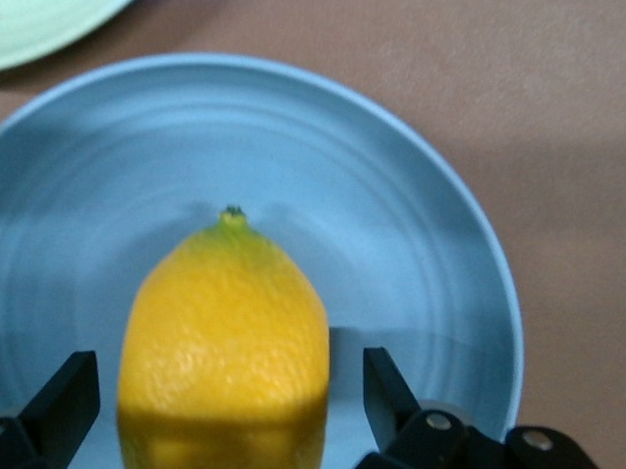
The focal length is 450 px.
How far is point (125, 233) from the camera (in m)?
0.16
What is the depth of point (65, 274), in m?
0.16
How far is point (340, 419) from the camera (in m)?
0.16
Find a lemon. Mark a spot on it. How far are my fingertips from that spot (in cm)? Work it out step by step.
Where the fingertips would meet: pixel (231, 355), depth ≈ 16.4 cm
Lemon: pixel (224, 376), depth ≈ 11.1 cm
Forward = object depth - fingertip depth = 11.1 - 16.4 = -5.3 cm
Right of the fingertips ≈ 0.2 cm
Down from the fingertips ≈ -1.4 cm
Straight-line distance = sqrt(forward^2 + right^2 + down^2) = sqrt((-5.3)^2 + 0.2^2 + (-1.4)^2) = 5.5 cm
